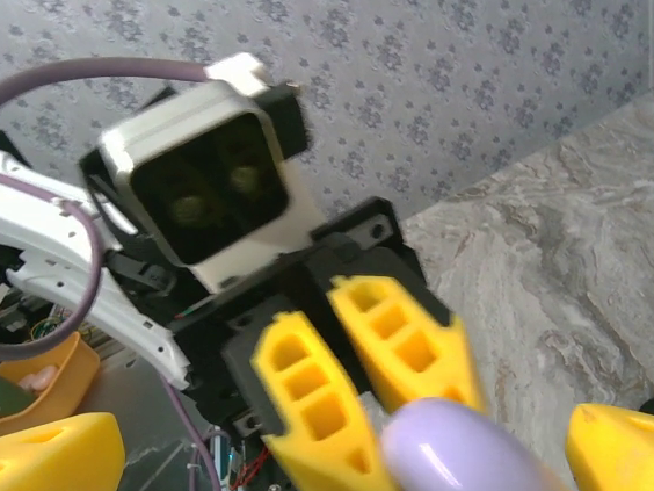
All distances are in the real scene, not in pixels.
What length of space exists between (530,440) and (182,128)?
1.387 feet

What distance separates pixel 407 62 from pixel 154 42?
13.56 inches

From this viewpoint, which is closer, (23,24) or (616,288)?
(616,288)

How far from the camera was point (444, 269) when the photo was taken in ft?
2.01

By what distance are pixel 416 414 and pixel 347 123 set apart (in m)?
0.64

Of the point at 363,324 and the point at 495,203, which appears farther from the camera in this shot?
the point at 495,203

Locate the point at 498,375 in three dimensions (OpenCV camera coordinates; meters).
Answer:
(0.180, 0.137, 0.468)

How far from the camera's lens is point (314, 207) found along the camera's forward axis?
0.17 metres

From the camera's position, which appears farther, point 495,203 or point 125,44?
point 495,203

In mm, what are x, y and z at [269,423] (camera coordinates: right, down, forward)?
(-15, 46, 116)

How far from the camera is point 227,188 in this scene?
12.9 centimetres

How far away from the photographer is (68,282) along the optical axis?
0.40 m

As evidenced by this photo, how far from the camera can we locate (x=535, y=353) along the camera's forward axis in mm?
466

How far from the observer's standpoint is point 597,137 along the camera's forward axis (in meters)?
0.66

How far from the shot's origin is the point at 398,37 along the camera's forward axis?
64.0cm

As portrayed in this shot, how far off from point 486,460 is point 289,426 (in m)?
0.05

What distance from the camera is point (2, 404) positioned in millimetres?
670

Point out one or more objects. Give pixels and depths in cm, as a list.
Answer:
- case (477, 467): 7.9 cm
